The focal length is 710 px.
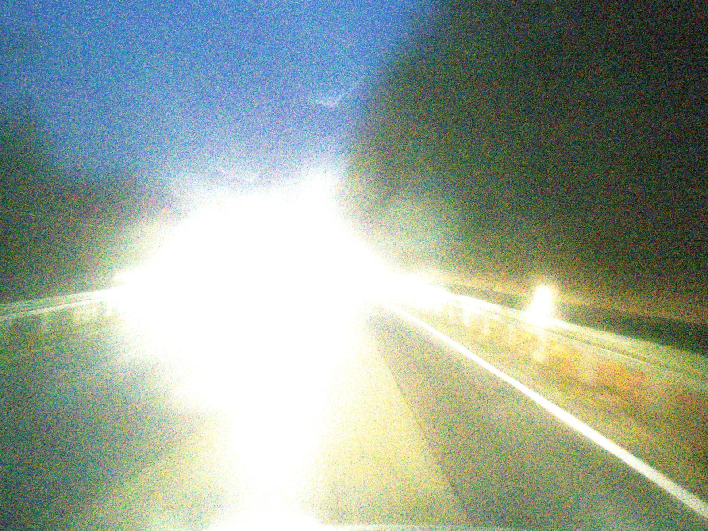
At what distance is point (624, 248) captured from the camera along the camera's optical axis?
13.4 metres

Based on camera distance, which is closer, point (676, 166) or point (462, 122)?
point (676, 166)

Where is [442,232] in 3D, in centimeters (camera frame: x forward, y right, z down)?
(4124, 515, -178)

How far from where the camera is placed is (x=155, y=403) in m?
7.56

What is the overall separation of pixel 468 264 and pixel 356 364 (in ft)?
53.5

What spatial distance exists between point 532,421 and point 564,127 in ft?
53.4

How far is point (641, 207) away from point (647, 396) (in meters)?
8.92

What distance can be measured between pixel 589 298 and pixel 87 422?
9.16m

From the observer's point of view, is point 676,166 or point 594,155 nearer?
point 676,166

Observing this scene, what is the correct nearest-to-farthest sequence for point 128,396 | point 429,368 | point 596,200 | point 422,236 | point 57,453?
1. point 57,453
2. point 128,396
3. point 429,368
4. point 596,200
5. point 422,236

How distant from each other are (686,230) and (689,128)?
373 cm

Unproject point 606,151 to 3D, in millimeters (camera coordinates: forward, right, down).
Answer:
(18292, 6523, -2797)

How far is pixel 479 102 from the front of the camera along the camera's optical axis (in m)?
26.4

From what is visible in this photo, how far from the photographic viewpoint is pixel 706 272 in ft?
31.8

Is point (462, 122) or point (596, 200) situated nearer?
point (596, 200)

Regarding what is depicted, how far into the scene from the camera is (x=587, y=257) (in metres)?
14.6

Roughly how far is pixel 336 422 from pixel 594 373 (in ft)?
14.0

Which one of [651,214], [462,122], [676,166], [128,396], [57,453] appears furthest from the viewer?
[462,122]

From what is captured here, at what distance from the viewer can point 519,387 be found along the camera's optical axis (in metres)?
9.06

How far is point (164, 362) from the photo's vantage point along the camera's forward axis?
10833mm

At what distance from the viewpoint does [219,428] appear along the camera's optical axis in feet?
21.5

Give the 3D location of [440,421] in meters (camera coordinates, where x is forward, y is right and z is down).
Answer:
(6.86, 0.83, 1.43)

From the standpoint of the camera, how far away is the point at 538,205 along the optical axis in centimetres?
2355
